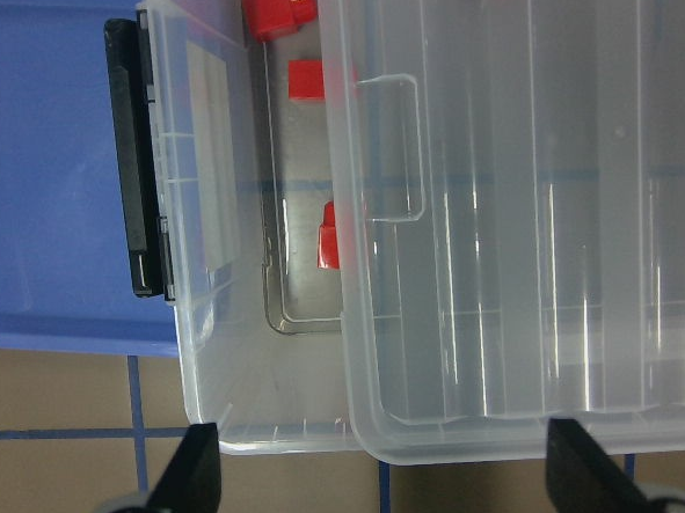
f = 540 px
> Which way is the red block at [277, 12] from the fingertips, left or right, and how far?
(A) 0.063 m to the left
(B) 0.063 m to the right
A
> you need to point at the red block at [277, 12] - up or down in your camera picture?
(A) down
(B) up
B
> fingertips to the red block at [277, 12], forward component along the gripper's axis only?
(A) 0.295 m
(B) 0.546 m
A
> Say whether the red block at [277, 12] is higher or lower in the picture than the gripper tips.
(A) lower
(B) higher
B
